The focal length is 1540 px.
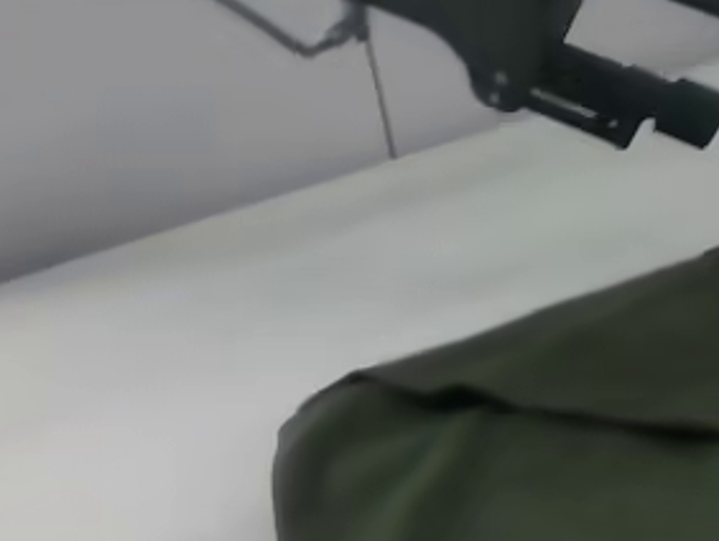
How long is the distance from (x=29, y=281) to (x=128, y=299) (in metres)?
0.099

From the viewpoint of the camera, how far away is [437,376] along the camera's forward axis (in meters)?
0.524

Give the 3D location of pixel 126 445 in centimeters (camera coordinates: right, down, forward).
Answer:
(-8.3, 6.2, 57.8)

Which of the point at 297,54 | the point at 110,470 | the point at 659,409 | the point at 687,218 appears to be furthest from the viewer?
the point at 297,54

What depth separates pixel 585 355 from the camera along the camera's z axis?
52.0cm

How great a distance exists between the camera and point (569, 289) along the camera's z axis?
617mm

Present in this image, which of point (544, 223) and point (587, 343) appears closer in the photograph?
point (587, 343)

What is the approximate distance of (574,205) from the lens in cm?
73.7

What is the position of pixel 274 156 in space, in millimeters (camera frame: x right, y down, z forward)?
(-50, -67, 924)

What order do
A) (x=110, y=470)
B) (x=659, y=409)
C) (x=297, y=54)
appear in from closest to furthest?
1. (x=659, y=409)
2. (x=110, y=470)
3. (x=297, y=54)

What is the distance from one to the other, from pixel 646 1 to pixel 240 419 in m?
0.533

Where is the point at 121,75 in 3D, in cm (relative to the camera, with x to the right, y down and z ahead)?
(-13.2, -10.9, 88.3)

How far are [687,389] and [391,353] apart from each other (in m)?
0.149

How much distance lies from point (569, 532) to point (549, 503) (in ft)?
0.059

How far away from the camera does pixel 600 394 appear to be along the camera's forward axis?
1.609ft

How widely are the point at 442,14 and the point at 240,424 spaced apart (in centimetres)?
18.9

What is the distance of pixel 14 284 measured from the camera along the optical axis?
0.841 metres

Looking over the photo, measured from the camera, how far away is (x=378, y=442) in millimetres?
492

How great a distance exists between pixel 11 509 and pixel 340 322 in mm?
161

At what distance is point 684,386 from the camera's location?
48.2 cm

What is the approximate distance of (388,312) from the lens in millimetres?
645

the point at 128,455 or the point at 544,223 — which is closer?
the point at 128,455

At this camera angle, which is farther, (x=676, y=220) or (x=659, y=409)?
(x=676, y=220)
